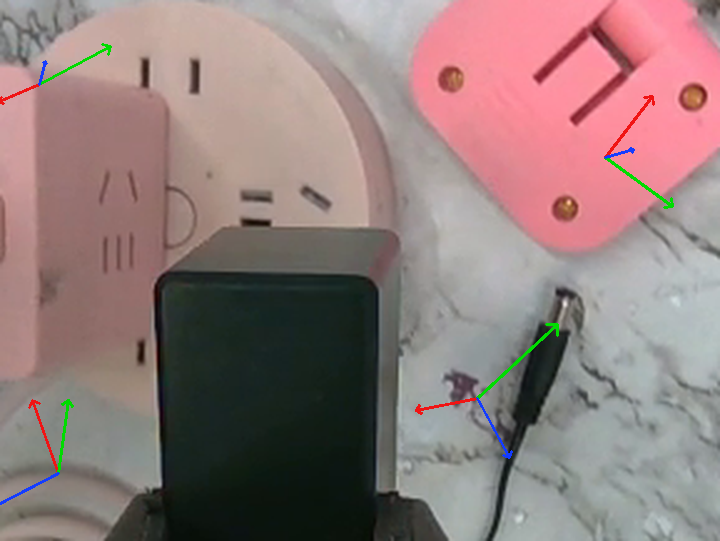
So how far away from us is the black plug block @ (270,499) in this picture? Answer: 5.1 inches.
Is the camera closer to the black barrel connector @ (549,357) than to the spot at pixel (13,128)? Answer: No.
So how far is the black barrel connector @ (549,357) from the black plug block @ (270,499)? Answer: 5.1 inches.
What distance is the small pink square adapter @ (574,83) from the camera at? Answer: 8.9 inches.
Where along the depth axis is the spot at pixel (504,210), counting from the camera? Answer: 9.9 inches.
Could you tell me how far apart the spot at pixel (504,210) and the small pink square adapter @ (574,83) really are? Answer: 1.5 inches.
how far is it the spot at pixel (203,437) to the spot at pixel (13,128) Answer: 3.3 inches.
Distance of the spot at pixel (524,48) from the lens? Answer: 9.0 inches.
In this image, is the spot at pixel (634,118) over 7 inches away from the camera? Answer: Yes.
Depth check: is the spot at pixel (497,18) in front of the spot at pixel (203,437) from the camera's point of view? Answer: No.
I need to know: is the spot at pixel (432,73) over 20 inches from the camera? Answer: No.
